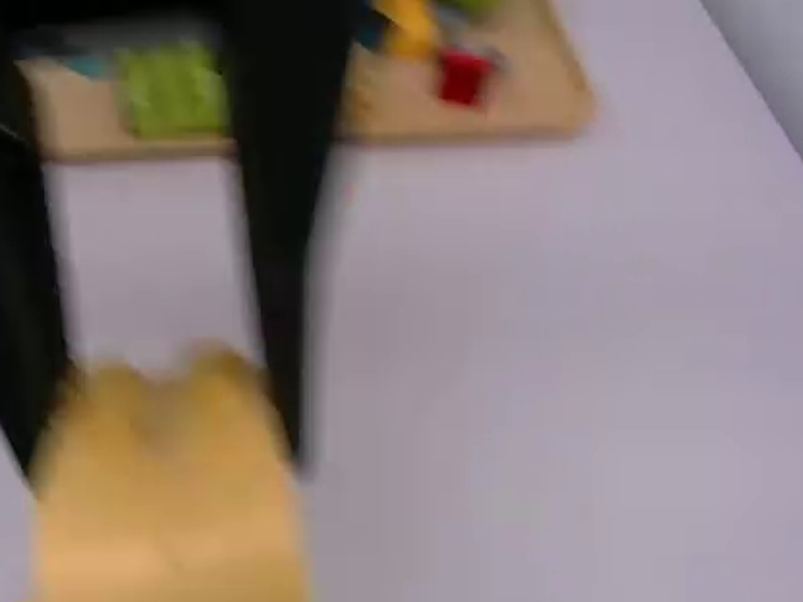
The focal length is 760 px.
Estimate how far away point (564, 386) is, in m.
0.394
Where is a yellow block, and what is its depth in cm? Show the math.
Location: (166, 558)
Edges: (35, 535), (297, 495)
Size in pixels = √((297 - 35)² + (535 - 495)²) = 265 px
Real size ≈ 3.3 cm
Depth = focal length · real size / size in pixels = 760 · 3.3 / 265 = 9.5 cm
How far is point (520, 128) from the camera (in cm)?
48.5
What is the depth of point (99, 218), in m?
0.440
